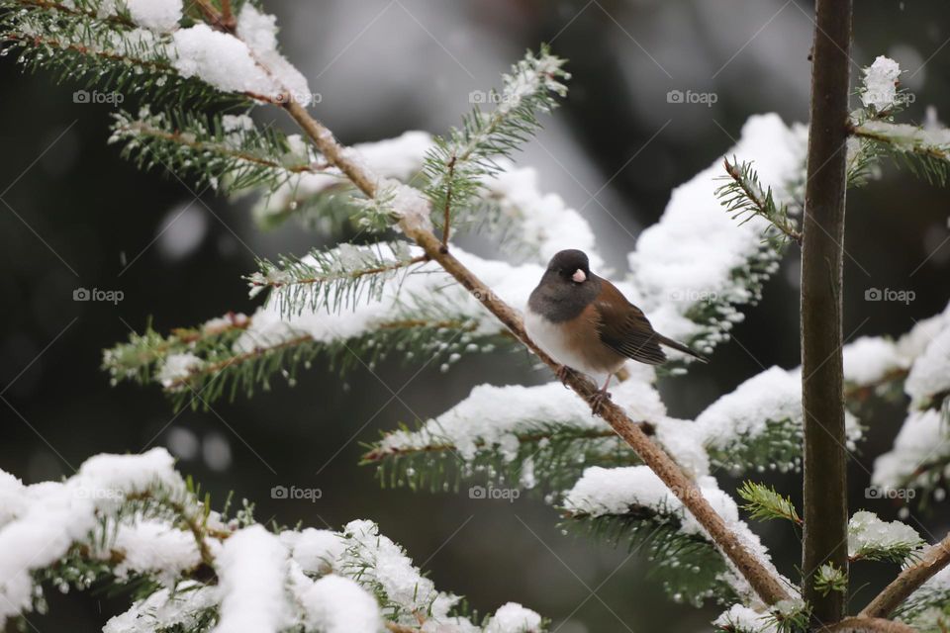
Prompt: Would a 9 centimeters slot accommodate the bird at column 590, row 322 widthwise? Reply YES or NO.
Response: YES

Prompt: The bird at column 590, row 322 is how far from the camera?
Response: 72.6 centimeters

